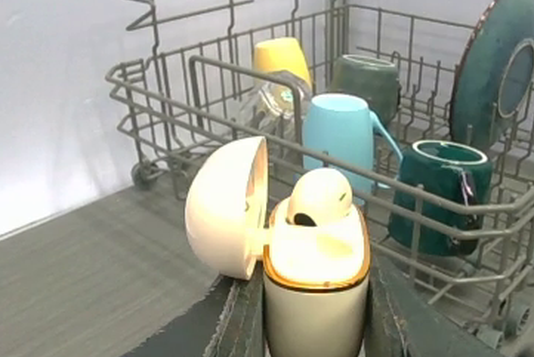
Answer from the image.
Tell me the width of the cream-white earbud at <320, 200> in the real world. Give it in mm. 14
how far apart the cream-white charging case at <317, 267> and the cream-white earbud at <320, 200>
Give it in mm. 22
